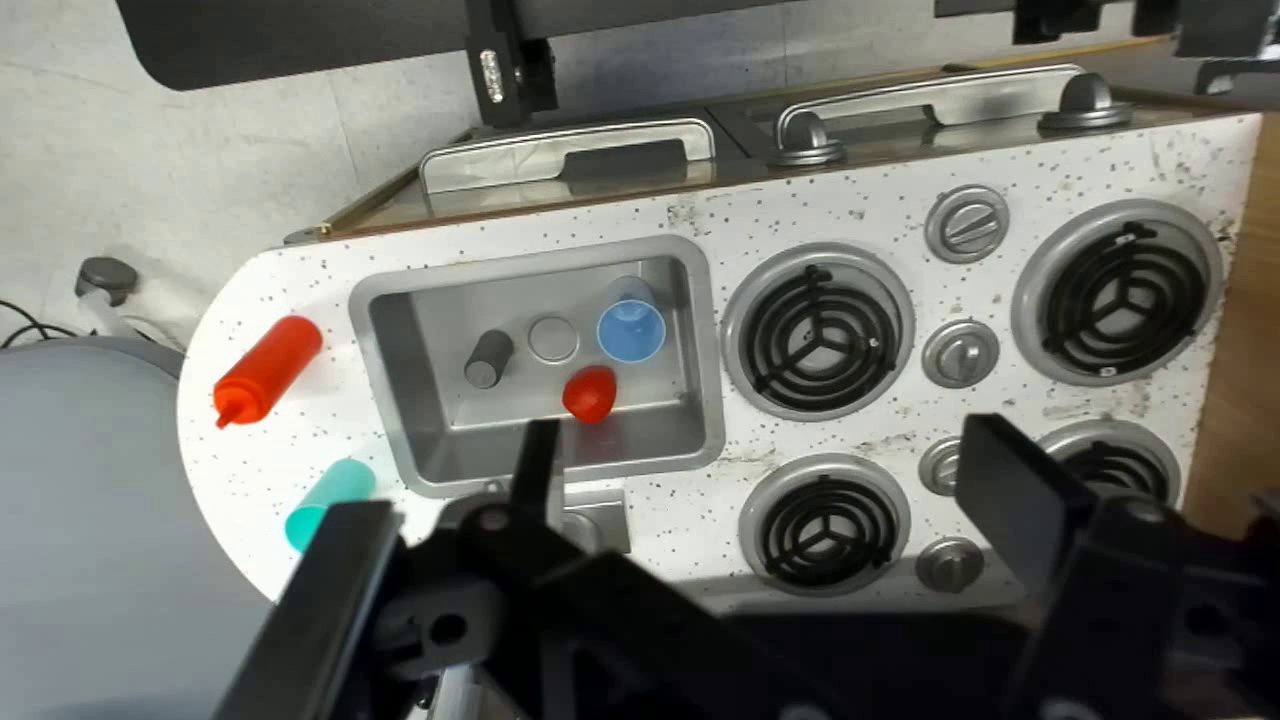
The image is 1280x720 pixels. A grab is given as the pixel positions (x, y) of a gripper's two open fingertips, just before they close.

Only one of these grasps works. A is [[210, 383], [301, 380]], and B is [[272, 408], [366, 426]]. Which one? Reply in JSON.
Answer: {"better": "A", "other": "finger_hits_object"}

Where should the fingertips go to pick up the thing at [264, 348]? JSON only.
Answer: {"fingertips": [[245, 339], [261, 430]]}

